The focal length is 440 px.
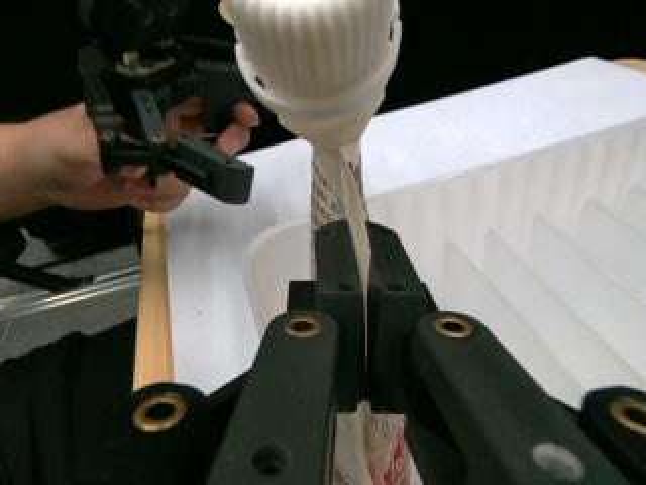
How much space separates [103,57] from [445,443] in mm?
250

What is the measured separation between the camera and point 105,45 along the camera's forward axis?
0.232m

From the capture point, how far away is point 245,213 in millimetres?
360

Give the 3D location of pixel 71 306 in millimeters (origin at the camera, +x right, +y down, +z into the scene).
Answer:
(-739, 187, 1269)

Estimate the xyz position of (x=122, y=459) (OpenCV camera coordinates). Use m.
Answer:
(-0.023, 0.025, 0.050)

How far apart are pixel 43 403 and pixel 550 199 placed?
34.4 centimetres

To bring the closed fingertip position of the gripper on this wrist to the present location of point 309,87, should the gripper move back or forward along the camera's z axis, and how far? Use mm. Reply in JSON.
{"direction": "back", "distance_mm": 36}

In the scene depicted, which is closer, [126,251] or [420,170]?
[420,170]

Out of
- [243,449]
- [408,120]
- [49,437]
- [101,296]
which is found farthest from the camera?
[101,296]

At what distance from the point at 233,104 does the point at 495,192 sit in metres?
0.164

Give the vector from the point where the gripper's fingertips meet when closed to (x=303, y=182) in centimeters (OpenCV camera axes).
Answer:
(-2.3, -5.8, 26.8)

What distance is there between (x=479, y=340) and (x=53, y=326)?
1407 mm

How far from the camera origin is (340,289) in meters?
0.081

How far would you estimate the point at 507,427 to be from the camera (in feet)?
0.169

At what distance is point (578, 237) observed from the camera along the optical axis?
225mm

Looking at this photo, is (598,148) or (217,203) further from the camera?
(217,203)

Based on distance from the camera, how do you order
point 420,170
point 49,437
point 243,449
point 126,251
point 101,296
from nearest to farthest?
point 243,449, point 49,437, point 420,170, point 101,296, point 126,251

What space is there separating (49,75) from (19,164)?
913mm

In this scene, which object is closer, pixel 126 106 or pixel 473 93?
pixel 126 106

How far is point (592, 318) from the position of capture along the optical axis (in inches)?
7.46

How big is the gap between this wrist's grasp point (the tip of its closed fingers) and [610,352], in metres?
0.109

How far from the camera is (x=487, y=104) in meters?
0.445

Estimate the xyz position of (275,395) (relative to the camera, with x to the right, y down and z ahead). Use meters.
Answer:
(-0.006, 0.020, 0.057)

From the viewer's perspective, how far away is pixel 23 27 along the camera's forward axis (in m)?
0.934

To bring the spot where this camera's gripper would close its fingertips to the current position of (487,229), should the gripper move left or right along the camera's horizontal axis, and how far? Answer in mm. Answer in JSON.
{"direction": "right", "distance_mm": 73}

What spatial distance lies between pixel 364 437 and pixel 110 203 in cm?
27.5

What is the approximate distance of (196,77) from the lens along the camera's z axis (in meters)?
0.255
